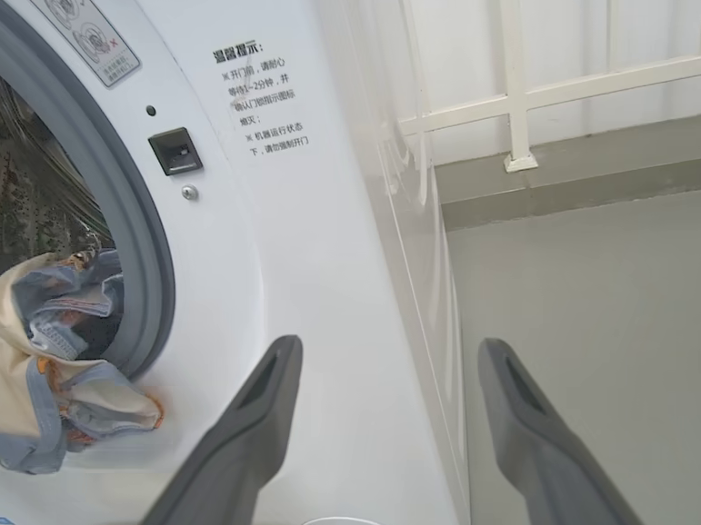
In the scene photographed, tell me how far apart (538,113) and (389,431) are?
0.870m

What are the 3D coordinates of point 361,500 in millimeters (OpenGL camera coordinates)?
(8, -176, -323)

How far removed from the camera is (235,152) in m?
0.201

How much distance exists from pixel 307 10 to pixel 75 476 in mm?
403

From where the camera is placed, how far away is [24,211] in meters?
0.565

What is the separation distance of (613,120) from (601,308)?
51.0 cm

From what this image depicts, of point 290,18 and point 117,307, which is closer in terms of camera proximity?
point 290,18

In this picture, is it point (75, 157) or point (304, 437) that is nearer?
point (75, 157)

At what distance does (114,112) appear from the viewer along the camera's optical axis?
221 mm

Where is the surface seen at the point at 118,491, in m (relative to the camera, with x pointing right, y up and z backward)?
(-0.193, -0.192, -0.373)

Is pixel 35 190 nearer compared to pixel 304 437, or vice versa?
pixel 304 437

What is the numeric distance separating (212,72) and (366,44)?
0.322 feet

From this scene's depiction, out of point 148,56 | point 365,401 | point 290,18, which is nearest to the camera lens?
point 290,18

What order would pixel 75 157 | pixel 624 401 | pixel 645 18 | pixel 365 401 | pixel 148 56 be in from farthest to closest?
pixel 645 18 > pixel 624 401 > pixel 365 401 > pixel 75 157 > pixel 148 56

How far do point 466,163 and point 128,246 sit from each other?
33.40 inches

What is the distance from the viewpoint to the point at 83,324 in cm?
31.4

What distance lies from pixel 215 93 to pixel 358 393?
0.591 ft

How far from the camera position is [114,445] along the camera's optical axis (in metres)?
0.358

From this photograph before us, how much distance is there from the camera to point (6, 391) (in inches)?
11.04

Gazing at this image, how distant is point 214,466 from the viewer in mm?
67

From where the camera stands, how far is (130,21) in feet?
0.642

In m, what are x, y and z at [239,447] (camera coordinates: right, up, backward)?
(-0.017, -0.029, -0.071)

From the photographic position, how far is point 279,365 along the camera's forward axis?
0.287ft
